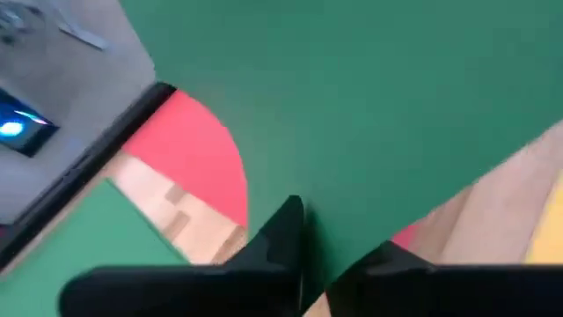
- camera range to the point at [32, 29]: 257 cm.
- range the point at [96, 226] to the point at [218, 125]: 17 cm.
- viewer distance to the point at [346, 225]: 7 cm.
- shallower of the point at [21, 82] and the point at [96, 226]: The point at [96, 226].
